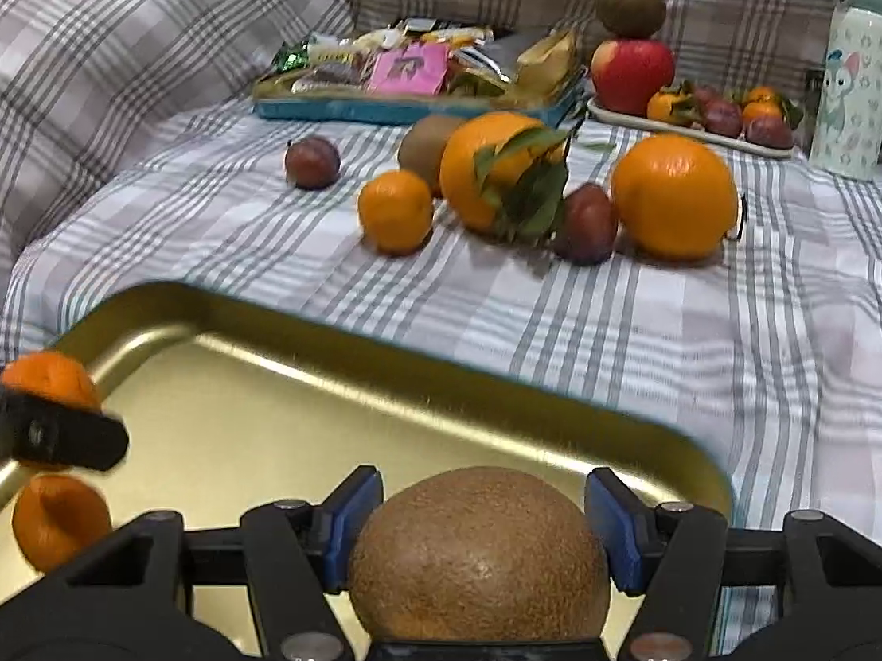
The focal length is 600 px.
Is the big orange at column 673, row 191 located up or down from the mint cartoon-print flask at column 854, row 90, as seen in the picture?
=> down
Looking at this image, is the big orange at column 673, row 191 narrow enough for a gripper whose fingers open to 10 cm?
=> Yes.
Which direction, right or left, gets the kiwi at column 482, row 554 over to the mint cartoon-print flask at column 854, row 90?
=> right
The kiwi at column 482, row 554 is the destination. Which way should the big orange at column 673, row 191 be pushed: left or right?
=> left
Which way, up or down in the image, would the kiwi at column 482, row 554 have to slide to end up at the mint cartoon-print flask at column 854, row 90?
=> up
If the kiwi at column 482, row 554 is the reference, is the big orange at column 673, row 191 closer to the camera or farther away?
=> farther
